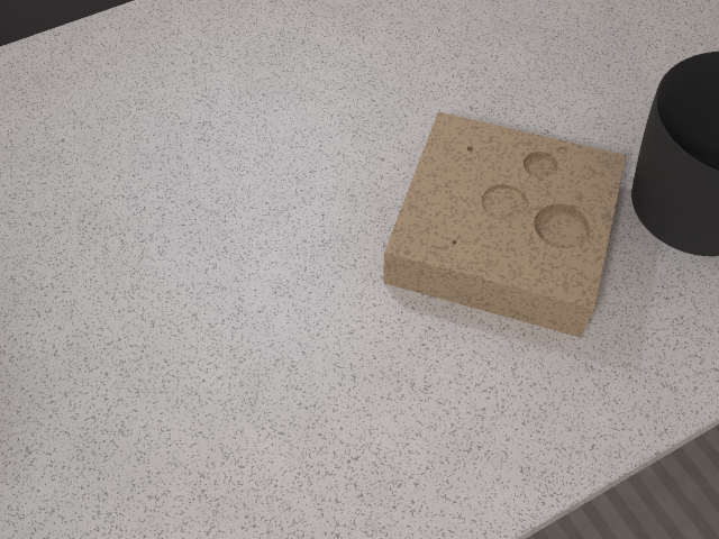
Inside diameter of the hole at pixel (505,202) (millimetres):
47
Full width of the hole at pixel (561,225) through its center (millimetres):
54
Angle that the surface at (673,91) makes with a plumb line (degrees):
4
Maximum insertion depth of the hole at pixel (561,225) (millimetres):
12
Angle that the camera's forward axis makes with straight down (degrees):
33
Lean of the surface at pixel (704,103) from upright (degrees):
6
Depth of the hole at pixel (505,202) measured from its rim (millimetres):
5
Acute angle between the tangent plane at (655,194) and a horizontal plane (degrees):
84
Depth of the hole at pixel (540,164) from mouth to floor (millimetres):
10
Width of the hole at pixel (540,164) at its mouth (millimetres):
35
